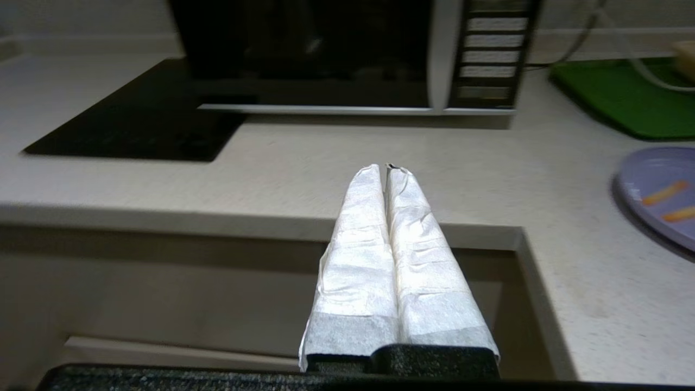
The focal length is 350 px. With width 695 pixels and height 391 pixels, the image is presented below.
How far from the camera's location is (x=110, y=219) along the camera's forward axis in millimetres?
442

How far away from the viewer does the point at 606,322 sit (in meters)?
0.292

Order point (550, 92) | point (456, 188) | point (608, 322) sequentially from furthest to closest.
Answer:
1. point (550, 92)
2. point (456, 188)
3. point (608, 322)

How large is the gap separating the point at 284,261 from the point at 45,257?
1.262ft

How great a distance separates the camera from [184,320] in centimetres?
60.4

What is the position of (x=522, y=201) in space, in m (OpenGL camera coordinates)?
(0.201, -0.005, -0.406)

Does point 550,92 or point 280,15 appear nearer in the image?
point 280,15

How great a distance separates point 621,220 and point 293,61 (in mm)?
449

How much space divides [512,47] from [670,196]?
9.99 inches

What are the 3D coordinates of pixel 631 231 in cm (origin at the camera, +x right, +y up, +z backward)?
(29.8, -3.7, -36.5)

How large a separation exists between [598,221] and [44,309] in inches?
35.14

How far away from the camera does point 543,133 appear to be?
51.4 centimetres

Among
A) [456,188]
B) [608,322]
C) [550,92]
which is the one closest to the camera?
[608,322]

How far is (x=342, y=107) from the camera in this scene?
52.1 cm

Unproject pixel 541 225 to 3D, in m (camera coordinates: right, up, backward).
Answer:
(0.207, -0.031, -0.375)

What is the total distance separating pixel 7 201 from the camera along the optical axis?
45.1 cm

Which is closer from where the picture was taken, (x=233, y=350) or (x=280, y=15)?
(x=280, y=15)

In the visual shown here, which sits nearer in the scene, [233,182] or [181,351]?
[233,182]

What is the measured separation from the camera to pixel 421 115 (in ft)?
1.691

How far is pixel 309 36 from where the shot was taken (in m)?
0.466

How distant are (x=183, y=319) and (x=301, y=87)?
1.453 ft

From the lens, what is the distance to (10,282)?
0.588 meters

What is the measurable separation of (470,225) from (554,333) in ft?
0.417
